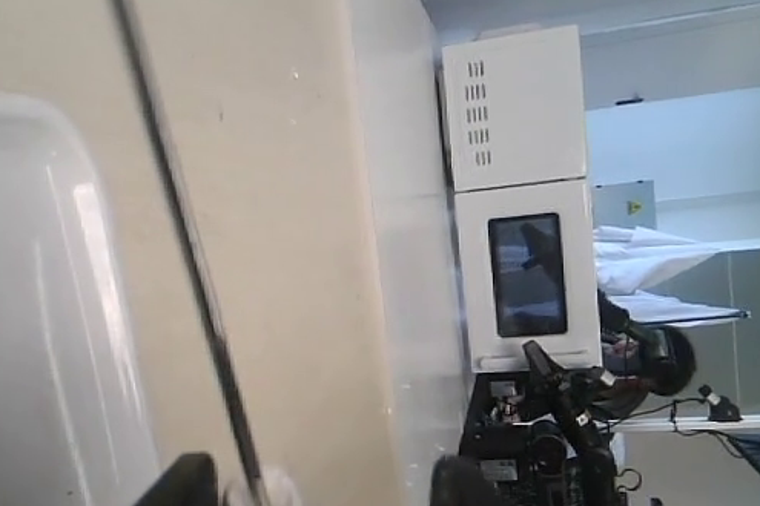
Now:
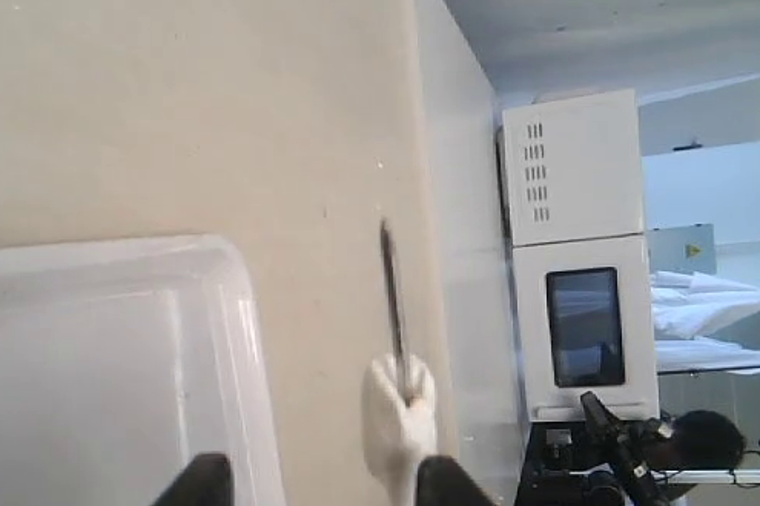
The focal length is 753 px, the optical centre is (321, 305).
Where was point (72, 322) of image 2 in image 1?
out of view
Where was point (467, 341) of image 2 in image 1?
[404, 285]
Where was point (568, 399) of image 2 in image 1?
[511, 349]
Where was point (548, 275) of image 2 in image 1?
[491, 221]
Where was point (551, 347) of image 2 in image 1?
[494, 296]
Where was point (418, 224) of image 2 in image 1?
[344, 151]
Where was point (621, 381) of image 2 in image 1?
[563, 329]
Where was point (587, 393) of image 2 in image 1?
[530, 342]
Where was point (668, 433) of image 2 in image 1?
[611, 380]
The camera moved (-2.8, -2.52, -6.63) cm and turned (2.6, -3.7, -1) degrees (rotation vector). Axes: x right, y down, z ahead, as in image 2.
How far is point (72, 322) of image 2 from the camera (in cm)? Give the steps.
Same point in image 1: out of view, so can't triangulate
Estimated depth ≈ 22.6 cm
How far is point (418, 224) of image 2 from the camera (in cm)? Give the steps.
Same point in image 1: (344, 151)
Lens distortion: small
Without the rotation = (344, 151) rotated by (-2.6, 3.7, 1) degrees = (395, 187)
Disparity in y = 187 - 224 = -37 px
Pixels from centre = 187 - 305 = -118 px
Depth = (focal length × move down - pixels from centre × move ahead) / disparity = (753 × (-2.52) - (-118) × (-6.63)) / (-37) = (-1897.56 - 782.34) / (-37) = -2679.9 / (-37) = 72.4 cm
